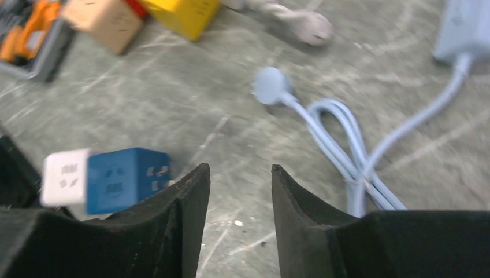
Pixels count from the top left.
If you had to point to where the blue cube near (128, 171) isn't, would you point right or left of centre?
A) left
B) right
Answer: B) right
Which vertical edge of the picture, left or right, is nearest to the white cube near (65, 169)?
A) right
B) left
Answer: B) left
